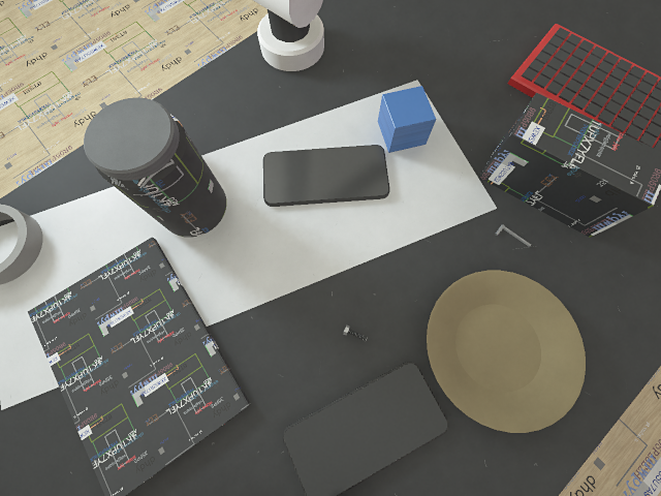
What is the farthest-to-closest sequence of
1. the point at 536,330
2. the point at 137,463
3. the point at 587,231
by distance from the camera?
the point at 587,231, the point at 536,330, the point at 137,463

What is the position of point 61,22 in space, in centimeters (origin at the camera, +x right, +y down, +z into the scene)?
(-110.4, -92.6, 143.7)

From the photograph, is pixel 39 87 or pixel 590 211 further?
pixel 39 87

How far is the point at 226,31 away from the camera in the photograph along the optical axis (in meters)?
1.411

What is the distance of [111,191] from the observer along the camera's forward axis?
17.89 inches

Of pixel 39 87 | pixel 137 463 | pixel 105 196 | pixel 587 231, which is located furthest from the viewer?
pixel 39 87

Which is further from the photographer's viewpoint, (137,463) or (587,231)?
(587,231)

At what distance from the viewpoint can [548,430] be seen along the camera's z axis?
14.28 inches

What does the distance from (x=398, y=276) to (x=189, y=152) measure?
0.855 ft

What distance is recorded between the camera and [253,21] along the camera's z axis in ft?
4.680

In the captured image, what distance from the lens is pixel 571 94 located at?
47.4 cm

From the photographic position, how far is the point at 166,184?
31.8cm

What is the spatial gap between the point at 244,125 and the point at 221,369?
1.047ft

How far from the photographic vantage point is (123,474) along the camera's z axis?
1.132 ft

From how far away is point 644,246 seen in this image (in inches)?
16.68

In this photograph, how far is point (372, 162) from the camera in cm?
45.4

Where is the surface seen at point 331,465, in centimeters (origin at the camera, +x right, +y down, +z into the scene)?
(0.1, 21.6, 34.8)

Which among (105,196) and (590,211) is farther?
(105,196)

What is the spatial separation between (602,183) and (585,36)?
0.326 meters

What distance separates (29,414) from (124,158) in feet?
0.997

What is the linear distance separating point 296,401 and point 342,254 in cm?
17.1

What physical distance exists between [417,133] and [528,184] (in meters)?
0.144

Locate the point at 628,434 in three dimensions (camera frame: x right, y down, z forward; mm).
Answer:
(803, 503, 944)
